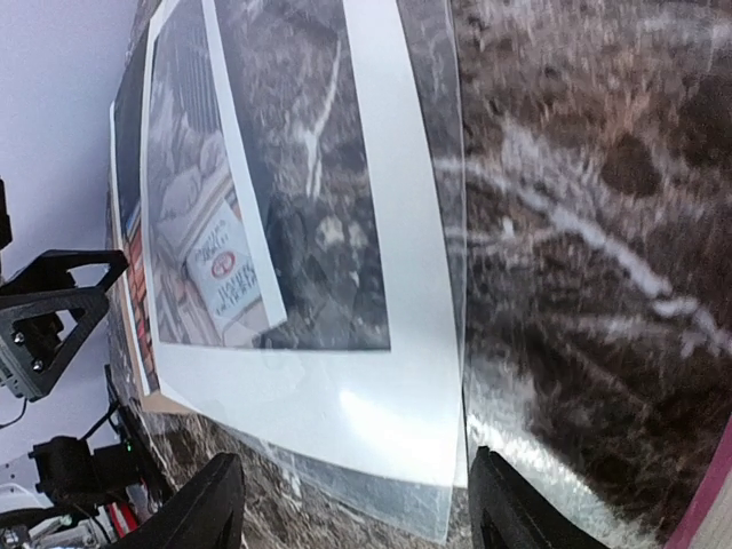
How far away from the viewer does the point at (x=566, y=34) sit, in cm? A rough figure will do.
around 9 cm
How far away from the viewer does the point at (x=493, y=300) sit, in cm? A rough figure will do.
around 11 cm
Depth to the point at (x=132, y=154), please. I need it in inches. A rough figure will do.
around 14 in
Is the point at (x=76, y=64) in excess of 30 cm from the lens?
yep
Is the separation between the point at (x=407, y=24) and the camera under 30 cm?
yep
